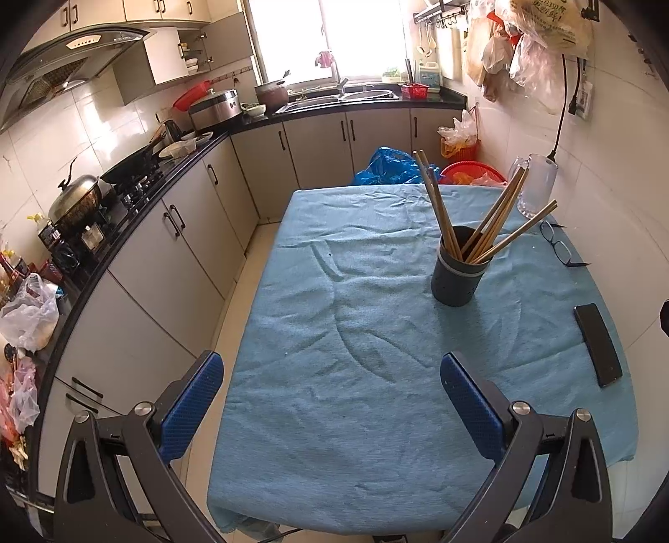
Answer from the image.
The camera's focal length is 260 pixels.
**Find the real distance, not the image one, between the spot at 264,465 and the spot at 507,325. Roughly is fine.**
It's about 40 centimeters.

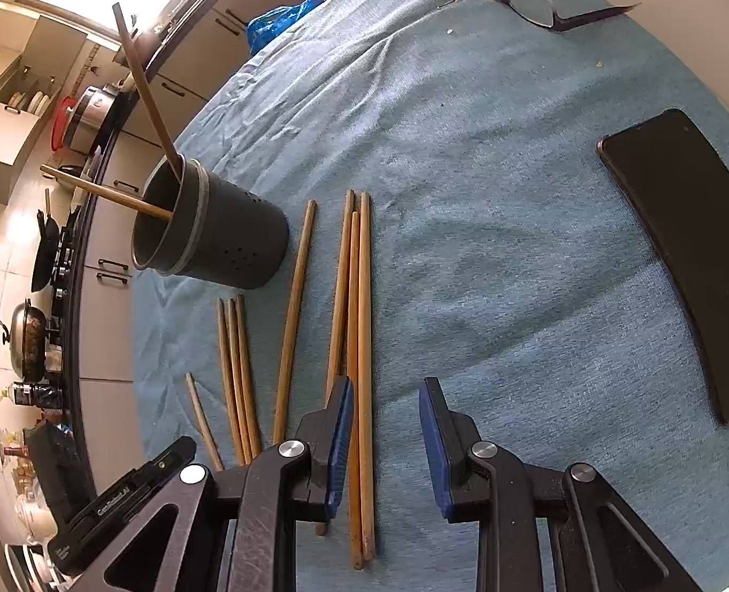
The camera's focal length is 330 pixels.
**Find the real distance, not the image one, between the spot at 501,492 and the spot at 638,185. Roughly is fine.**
It's about 15 centimeters.

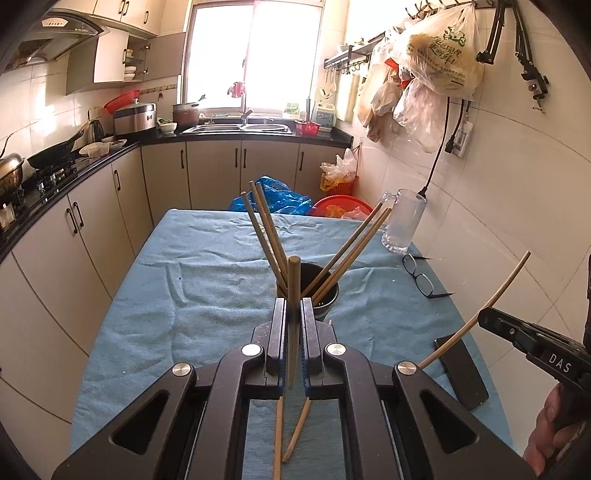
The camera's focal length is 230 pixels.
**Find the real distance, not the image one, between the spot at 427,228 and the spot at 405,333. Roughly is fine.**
It's about 48 centimeters.

